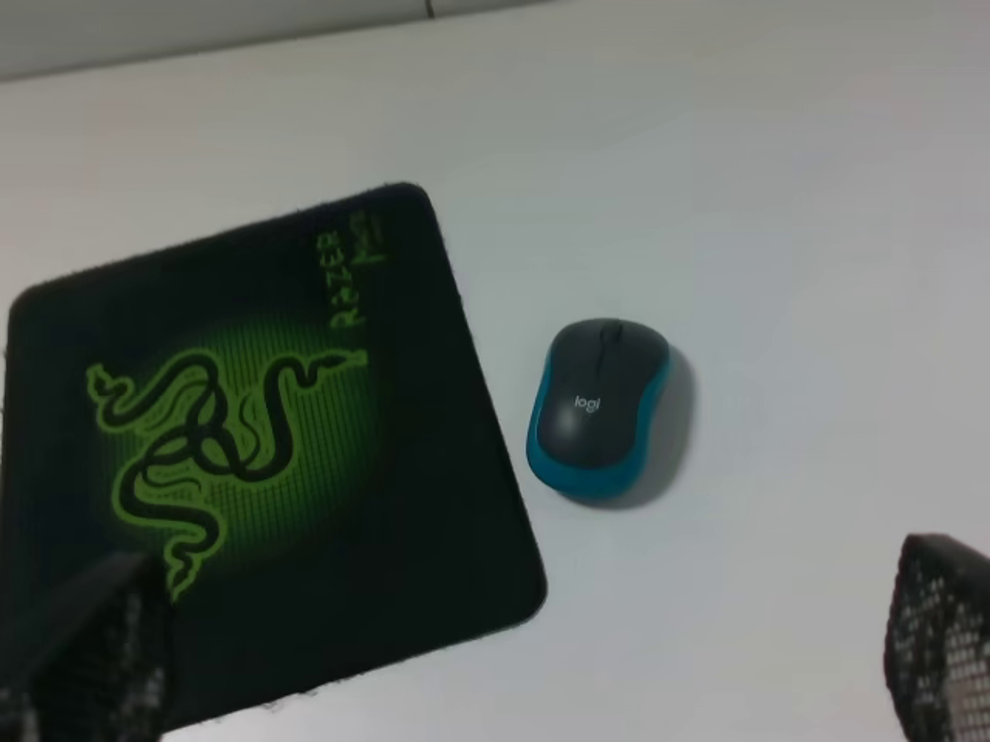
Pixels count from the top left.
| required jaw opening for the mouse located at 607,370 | 5 cm. |
